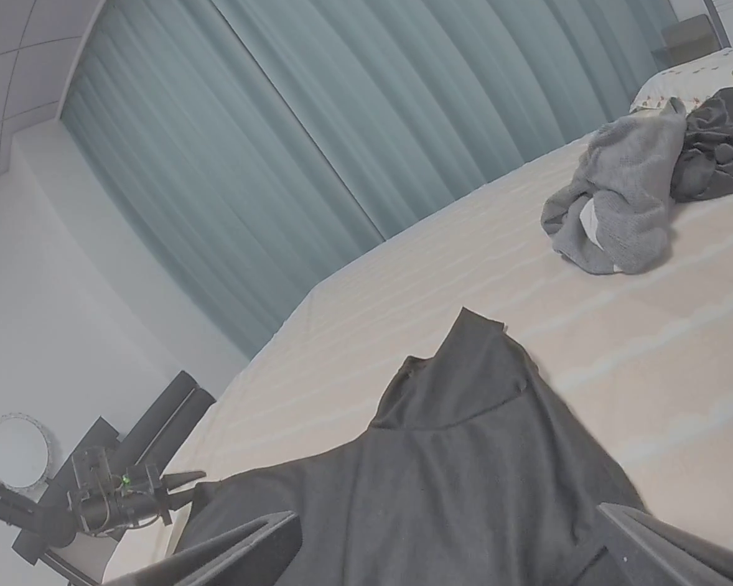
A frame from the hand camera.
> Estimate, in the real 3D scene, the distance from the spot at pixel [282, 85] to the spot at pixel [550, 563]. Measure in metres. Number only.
1.921
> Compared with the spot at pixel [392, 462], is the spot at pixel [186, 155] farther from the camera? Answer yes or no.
Yes
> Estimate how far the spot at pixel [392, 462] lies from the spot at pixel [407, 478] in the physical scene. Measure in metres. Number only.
0.026
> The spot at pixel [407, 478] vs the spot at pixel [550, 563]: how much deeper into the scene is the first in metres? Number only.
0.118
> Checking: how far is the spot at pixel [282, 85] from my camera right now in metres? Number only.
1.532
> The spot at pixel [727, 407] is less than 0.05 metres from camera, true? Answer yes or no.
No
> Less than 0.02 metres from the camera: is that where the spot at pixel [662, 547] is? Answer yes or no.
No
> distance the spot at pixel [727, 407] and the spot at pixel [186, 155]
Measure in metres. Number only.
2.403
